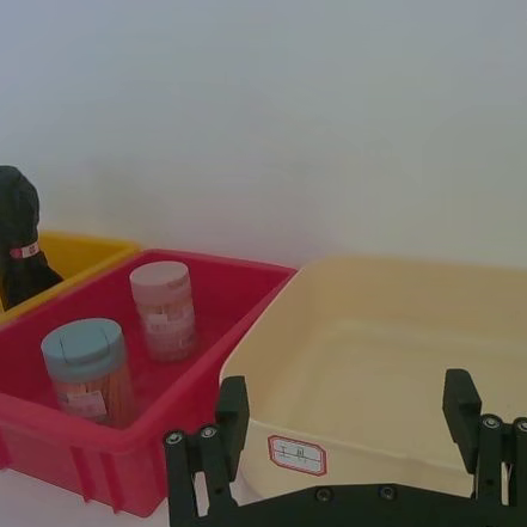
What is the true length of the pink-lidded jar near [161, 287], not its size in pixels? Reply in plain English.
Around 91 mm long.
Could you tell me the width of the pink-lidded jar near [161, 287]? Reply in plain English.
Maybe 45 mm.
